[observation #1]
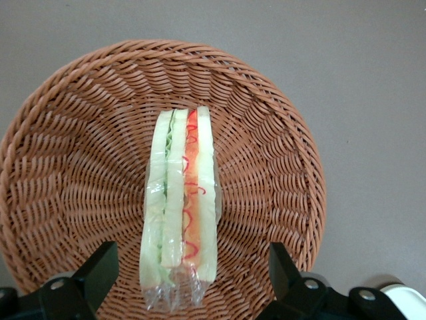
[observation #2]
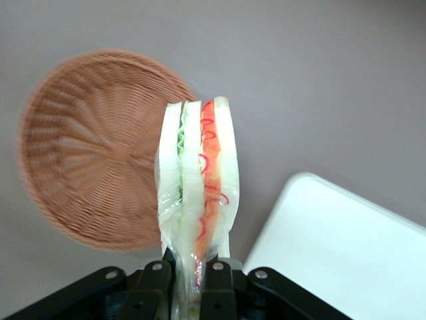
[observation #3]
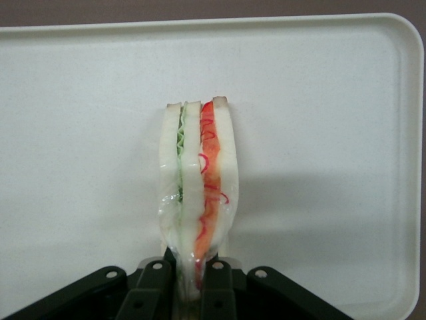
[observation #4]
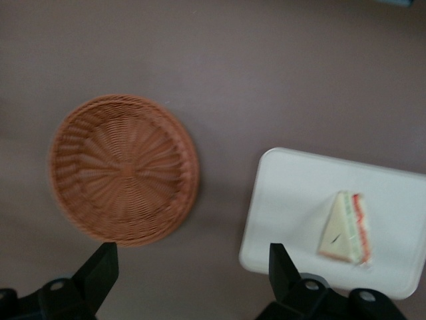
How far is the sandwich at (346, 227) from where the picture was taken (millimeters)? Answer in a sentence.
The sandwich at (346, 227) lies at roughly 534 mm from the camera.
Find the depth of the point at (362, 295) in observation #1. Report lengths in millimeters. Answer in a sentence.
The estimated depth of the point at (362, 295) in observation #1 from the camera is 95 mm.
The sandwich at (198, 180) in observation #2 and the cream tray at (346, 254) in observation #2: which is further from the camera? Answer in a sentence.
Of the sandwich at (198, 180) in observation #2 and the cream tray at (346, 254) in observation #2, the one with the larger depth is the cream tray.
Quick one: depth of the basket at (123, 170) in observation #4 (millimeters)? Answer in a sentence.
The range from the camera to the basket at (123, 170) in observation #4 is 533 mm.
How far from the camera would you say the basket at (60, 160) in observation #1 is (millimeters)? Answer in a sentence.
The depth of the basket at (60, 160) in observation #1 is 254 mm.
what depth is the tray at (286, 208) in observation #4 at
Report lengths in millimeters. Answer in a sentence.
The tray at (286, 208) in observation #4 appears at a camera distance of 537 mm.
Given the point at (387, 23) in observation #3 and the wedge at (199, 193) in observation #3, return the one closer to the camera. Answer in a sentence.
Comparing the point at (387, 23) in observation #3 with the wedge at (199, 193) in observation #3, the nearer to the camera is the wedge at (199, 193) in observation #3.
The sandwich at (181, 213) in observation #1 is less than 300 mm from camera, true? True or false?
True
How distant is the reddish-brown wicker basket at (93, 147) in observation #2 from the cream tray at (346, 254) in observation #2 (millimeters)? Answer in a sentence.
The reddish-brown wicker basket at (93, 147) in observation #2 lies at a distance from the cream tray at (346, 254) in observation #2 of about 450 mm.
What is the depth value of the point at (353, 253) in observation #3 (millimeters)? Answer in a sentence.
The point at (353, 253) in observation #3 lies at roughly 227 mm from the camera.
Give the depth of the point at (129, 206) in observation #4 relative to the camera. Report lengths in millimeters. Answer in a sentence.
The z-distance from the camera to the point at (129, 206) in observation #4 is 540 mm.
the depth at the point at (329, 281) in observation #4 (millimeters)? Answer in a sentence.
The distance from the camera to the point at (329, 281) in observation #4 is 550 mm.
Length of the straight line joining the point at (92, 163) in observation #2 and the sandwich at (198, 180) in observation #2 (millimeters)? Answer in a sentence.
The straight-line distance between the point at (92, 163) in observation #2 and the sandwich at (198, 180) in observation #2 is 341 mm.
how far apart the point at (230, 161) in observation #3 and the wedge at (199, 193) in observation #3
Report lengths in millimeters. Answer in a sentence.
A string stretched from the point at (230, 161) in observation #3 to the wedge at (199, 193) in observation #3 would measure 25 mm.
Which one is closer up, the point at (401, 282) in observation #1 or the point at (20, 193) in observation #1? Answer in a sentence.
Comparing the point at (401, 282) in observation #1 and the point at (20, 193) in observation #1, the smaller distance from the camera belongs to the point at (20, 193) in observation #1.
